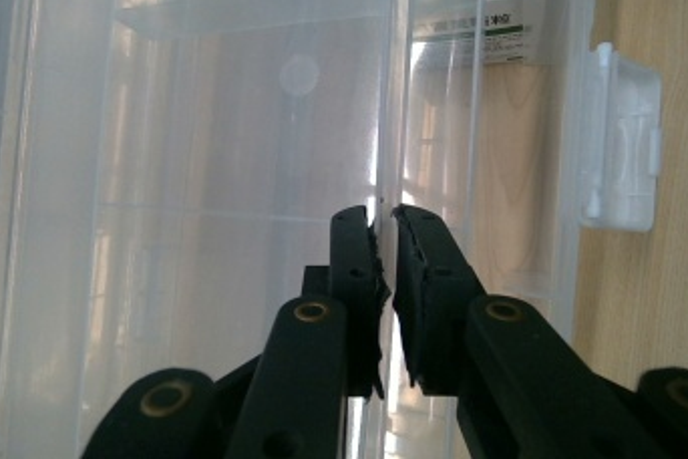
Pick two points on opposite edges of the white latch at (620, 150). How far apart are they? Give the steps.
Actual size ≈ 7.0 cm
Opposite edges: (614, 229), (627, 58)
Size in pixels = √((627 - 614)² + (229 - 58)²) = 171 px
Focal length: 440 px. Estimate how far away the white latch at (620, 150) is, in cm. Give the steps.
Depth = focal length · actual size / size in pixels = 440 · 7.0 / 171 = 18.0 cm
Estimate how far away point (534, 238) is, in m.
0.248
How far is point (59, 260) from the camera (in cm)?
21.3
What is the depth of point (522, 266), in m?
0.250
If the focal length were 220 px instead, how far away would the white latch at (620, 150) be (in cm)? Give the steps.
Depth = focal length · actual size / size in pixels = 220 · 7.0 / 171 = 9.0 cm
